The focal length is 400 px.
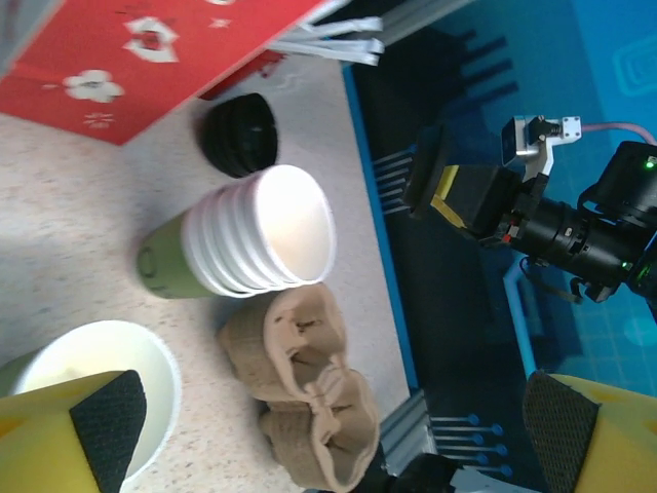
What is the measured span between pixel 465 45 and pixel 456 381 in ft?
2.10

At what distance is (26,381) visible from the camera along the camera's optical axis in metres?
0.19

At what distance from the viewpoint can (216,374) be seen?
0.41 metres

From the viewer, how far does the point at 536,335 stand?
0.69 meters

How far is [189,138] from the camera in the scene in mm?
446

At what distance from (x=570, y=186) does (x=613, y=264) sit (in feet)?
1.21

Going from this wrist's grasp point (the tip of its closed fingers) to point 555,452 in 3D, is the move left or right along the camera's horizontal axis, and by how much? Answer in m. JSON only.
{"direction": "right", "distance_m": 0.045}

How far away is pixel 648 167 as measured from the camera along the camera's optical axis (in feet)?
1.08

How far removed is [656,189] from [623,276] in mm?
78

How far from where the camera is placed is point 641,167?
0.33 metres

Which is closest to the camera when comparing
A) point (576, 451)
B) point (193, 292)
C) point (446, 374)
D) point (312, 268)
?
point (576, 451)

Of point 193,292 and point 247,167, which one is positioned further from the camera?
point 247,167

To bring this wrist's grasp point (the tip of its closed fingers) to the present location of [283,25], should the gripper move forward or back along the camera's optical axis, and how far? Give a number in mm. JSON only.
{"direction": "forward", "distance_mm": 165}

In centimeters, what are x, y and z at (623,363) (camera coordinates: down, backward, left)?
(18.5, -62.4, -46.6)

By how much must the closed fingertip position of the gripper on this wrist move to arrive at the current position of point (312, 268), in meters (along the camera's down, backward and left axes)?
(-0.017, -0.208, 0.013)

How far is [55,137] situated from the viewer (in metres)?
0.33

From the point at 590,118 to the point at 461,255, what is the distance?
30.7 cm

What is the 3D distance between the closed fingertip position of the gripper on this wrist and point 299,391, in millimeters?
287

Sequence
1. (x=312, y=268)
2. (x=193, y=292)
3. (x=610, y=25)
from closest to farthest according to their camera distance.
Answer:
1. (x=312, y=268)
2. (x=193, y=292)
3. (x=610, y=25)

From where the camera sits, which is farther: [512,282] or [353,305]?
[512,282]

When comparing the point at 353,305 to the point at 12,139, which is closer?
the point at 12,139

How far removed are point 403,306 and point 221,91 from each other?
21.53 inches

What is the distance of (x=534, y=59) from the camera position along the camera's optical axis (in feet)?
2.25

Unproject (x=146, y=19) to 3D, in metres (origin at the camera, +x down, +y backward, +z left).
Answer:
(-0.141, -0.247, 0.114)

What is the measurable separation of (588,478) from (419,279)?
749 mm

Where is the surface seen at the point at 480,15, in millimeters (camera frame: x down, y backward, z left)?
(-425, -732, -282)

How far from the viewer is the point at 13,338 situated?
275mm
